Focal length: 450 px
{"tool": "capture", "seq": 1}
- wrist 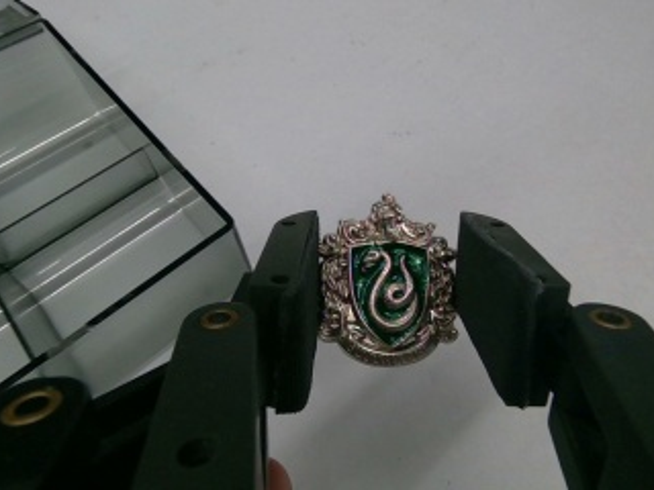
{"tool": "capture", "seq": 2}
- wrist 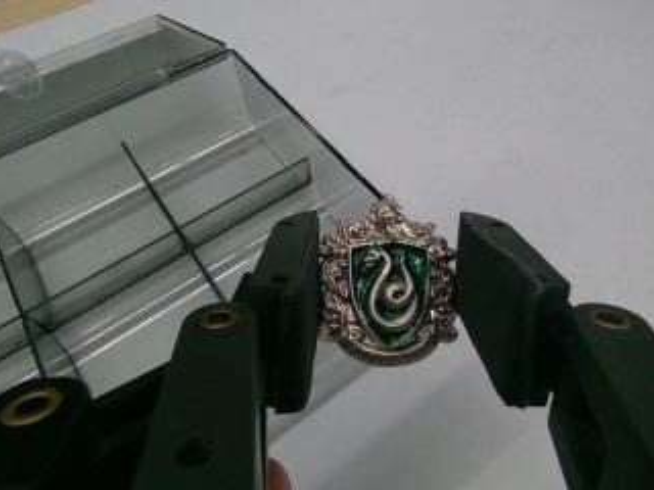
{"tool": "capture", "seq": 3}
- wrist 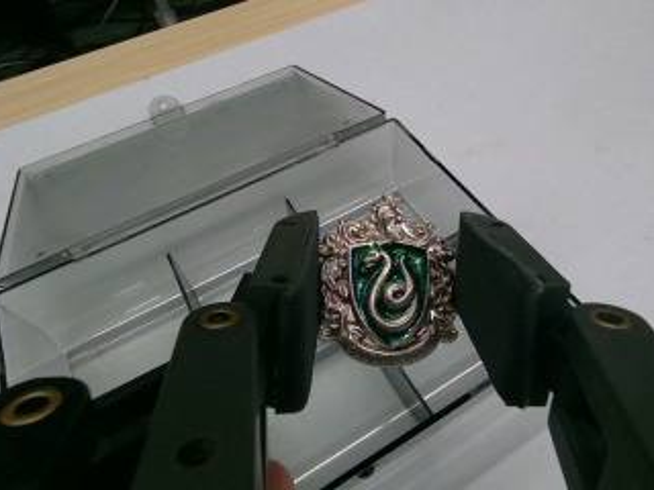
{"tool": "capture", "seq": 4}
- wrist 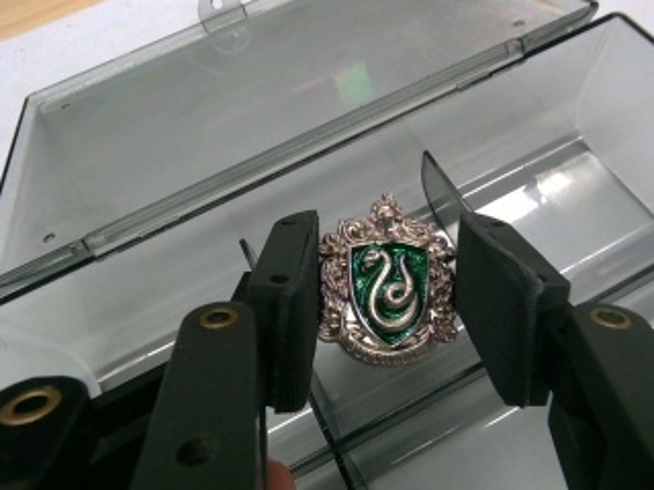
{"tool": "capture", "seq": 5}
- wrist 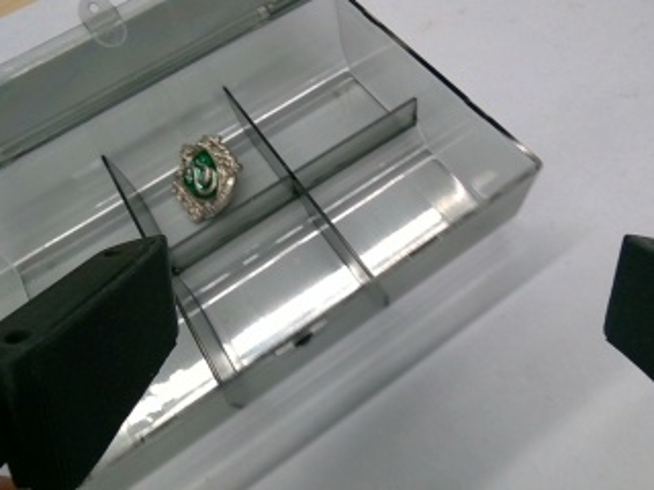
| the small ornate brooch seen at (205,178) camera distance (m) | 0.198 |
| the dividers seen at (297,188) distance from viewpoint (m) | 0.176 |
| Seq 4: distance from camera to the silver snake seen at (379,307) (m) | 0.096 |
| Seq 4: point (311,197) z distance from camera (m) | 0.154 |
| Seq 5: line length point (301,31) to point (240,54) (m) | 0.030 |
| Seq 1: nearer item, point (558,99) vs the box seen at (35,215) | box seen at (35,215) |
